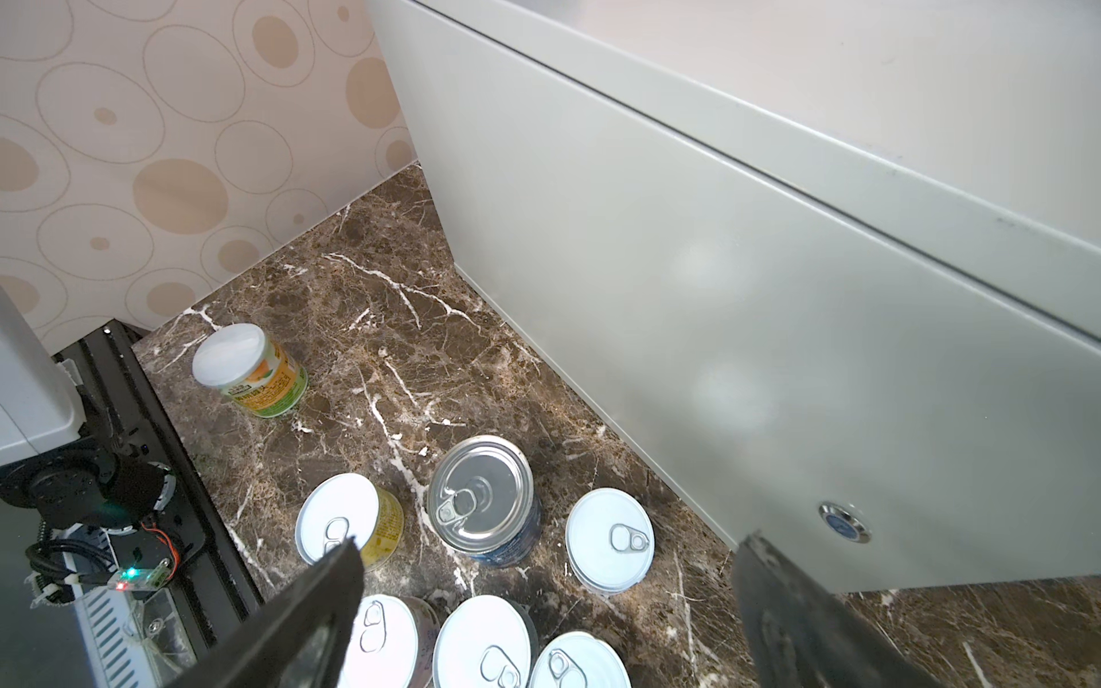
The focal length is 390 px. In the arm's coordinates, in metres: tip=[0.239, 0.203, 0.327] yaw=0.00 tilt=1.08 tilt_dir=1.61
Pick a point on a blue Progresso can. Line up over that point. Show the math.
Blue Progresso can: at (483, 503)
Where the gripper would land: (568, 609)
Error right in the image ≈ -0.063 m
Error up in the image ≈ 0.064 m
Image right, in the arm's axes = (cos(yaw), sin(yaw)) = (cos(0.00), sin(0.00)) = (1.000, 0.000)
Image up, in the arm's axes = (-sin(yaw), cos(yaw)) = (0.000, 1.000)
Move = error right · image right + error up · image up = -0.063 · (1.000, 0.000) + 0.064 · (0.000, 1.000) = (-0.063, 0.064) m
New position = tip + move = (0.239, 0.203) + (-0.063, 0.064) = (0.176, 0.267) m
Length of the move = √((-0.063)² + 0.064²) = 0.090 m
Lined up before moving (within 0.02 m)? 0.090 ≥ 0.02, so no
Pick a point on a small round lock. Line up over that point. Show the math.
Small round lock: at (835, 514)
Where the gripper would land: (568, 609)
Error right in the image ≈ 0.163 m
Error up in the image ≈ 0.038 m
Image right, in the arm's axes = (cos(yaw), sin(yaw)) = (cos(0.00), sin(0.00)) = (1.000, 0.000)
Image up, in the arm's axes = (-sin(yaw), cos(yaw)) = (0.000, 1.000)
Move = error right · image right + error up · image up = 0.163 · (1.000, 0.000) + 0.038 · (0.000, 1.000) = (0.163, 0.038) m
New position = tip + move = (0.239, 0.203) + (0.163, 0.038) = (0.402, 0.241) m
Length of the move = √(0.163² + 0.038²) = 0.167 m
Lined up before moving (within 0.02 m)? 0.167 ≥ 0.02, so no
